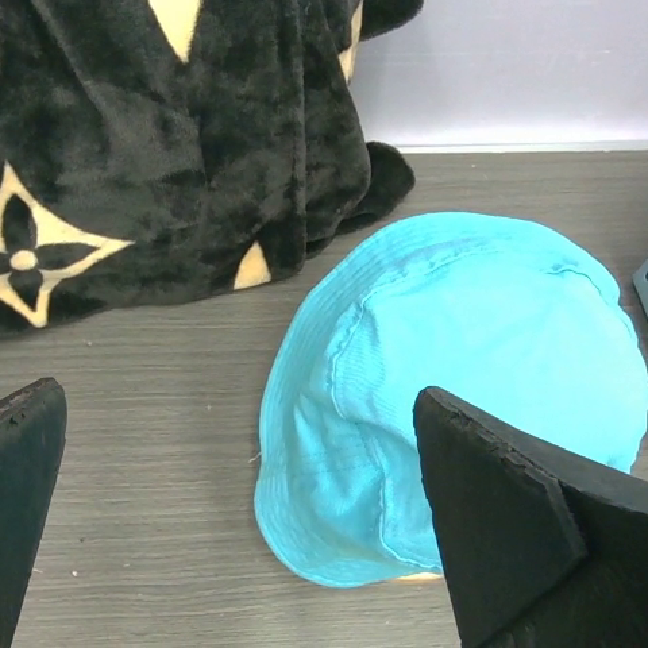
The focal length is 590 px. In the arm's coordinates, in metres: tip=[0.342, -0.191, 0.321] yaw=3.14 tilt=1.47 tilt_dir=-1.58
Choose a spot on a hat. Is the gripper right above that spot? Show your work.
Hat: at (470, 365)
Spot straight below the gripper: (232, 600)
Offset right in the image ≈ 0.096 m
Offset up in the image ≈ 0.051 m
Image right, in the arm's axes = (cos(yaw), sin(yaw)) = (cos(3.14), sin(3.14)) = (-1.000, 0.002)
Image up, in the arm's axes = (-sin(yaw), cos(yaw)) = (-0.002, -1.000)
Move = offset right × image right + offset up × image up = 0.096 × (-1.000, 0.002) + 0.051 × (-0.002, -1.000) = (-0.096, -0.051) m
Goal = tip + move = (0.342, -0.191) + (-0.096, -0.051) = (0.246, -0.242) m
Distance to move = √((-0.096)² + (-0.051)²) = 0.109 m
Lined up (within 0.02 m)? 0.109 ≥ 0.02, so no
